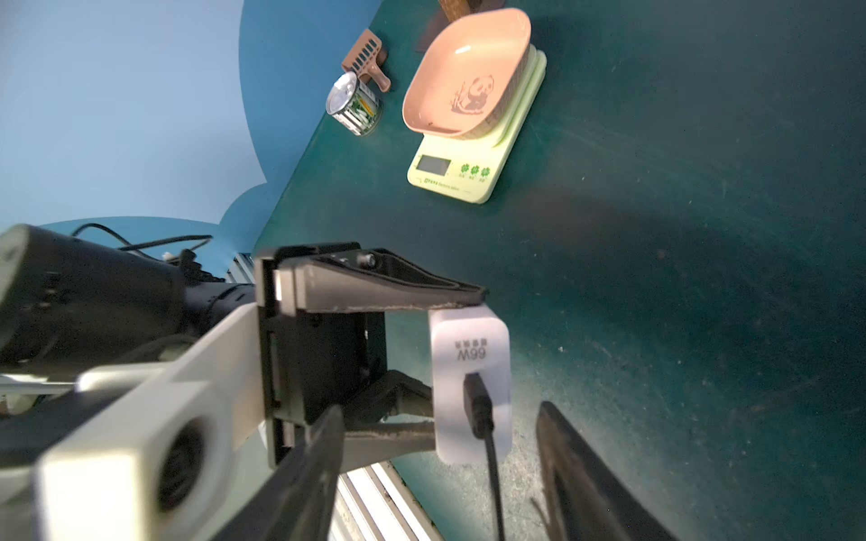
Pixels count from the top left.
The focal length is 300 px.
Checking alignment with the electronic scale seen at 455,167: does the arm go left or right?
right
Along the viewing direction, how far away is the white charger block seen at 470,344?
approximately 10.9 cm
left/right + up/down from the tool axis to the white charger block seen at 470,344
right by 1.3 cm, then up by 1.3 cm
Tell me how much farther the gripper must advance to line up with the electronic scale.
approximately 31.6 cm
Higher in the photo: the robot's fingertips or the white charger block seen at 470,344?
the white charger block seen at 470,344
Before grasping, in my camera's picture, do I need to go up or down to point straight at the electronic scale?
up
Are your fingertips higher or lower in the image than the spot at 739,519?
higher
